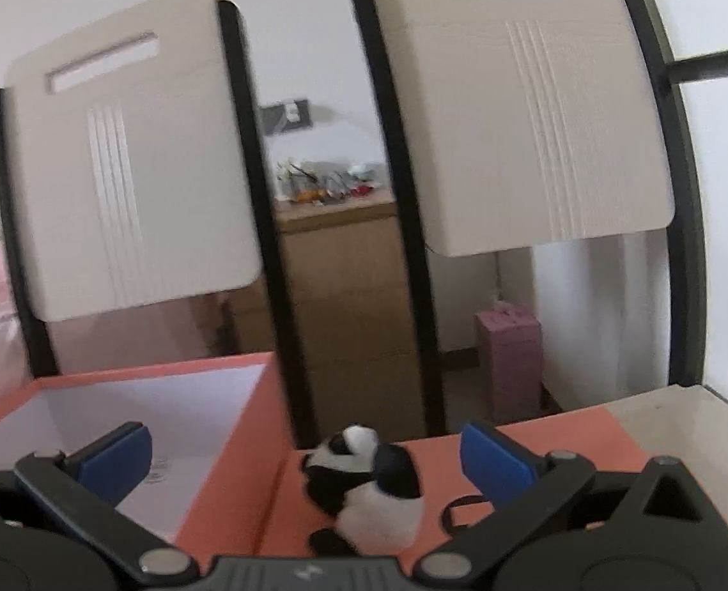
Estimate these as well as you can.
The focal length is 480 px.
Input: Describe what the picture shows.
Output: A gripper with blue pads reaches toward a black-and-white panda plush on an orange-pink surface beside an open box, with pale panels on dark posts and a wooden cabinet behind.
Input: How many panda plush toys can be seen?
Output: There is one panda plush.
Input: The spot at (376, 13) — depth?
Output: Around 41.1 cm
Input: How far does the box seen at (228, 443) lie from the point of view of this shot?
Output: Around 29.1 cm
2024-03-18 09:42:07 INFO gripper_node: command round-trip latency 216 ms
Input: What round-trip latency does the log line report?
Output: The log line reports a round-trip latency of 216 ms.
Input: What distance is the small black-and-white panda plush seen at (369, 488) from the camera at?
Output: Around 27.9 cm
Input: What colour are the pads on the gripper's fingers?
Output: The pads are blue.
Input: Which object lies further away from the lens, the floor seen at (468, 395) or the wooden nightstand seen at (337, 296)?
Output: The floor
